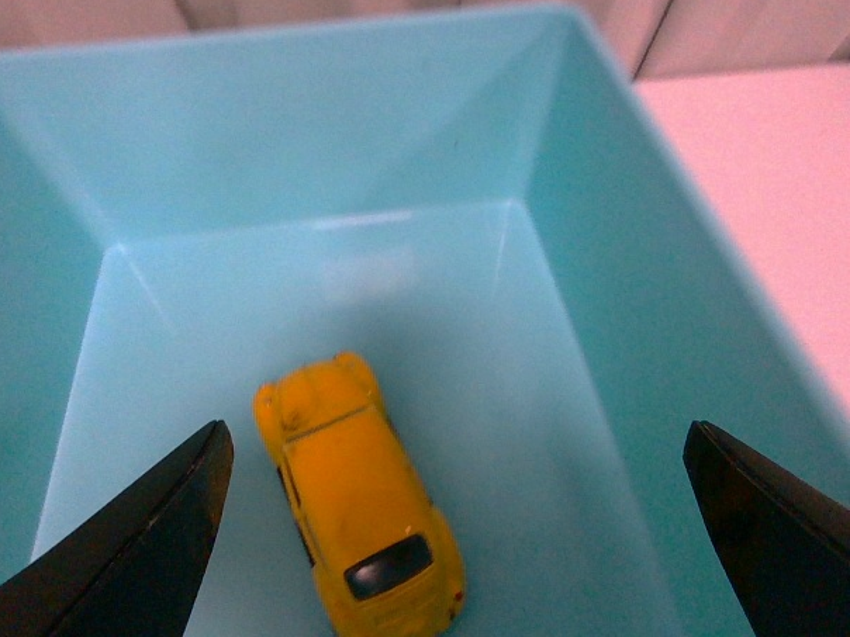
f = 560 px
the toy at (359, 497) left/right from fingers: left by 2 cm
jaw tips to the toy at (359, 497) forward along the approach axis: 4 cm
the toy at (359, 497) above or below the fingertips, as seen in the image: below
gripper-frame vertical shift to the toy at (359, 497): down by 7 cm
